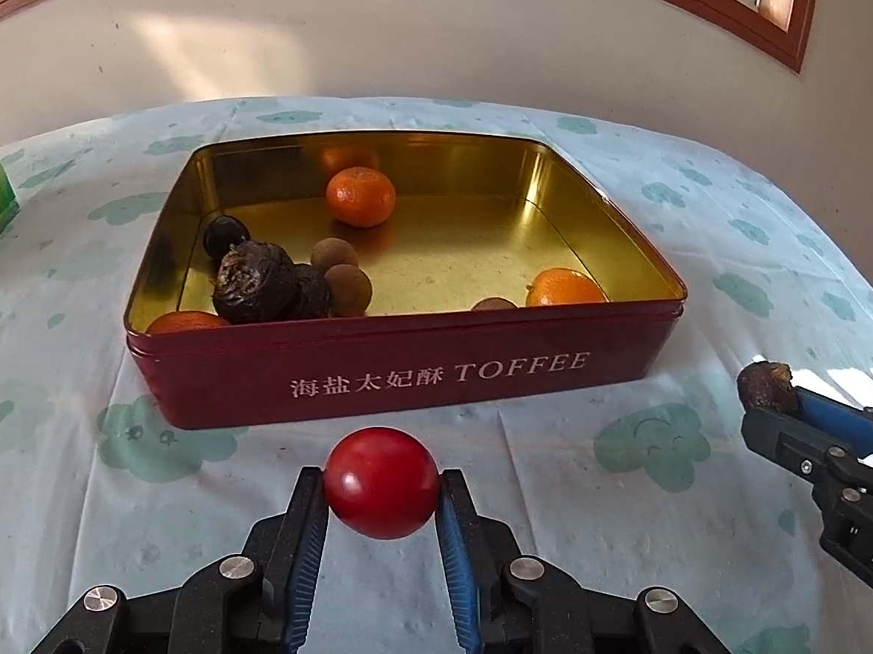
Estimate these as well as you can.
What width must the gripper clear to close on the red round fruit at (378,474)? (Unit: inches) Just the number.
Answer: 1.1
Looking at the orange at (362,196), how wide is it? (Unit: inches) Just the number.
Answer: 1.6
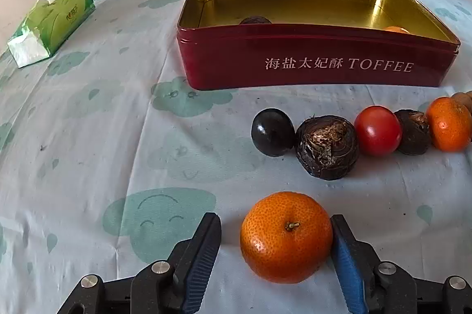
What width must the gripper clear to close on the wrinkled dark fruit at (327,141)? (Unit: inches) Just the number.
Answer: 1.4
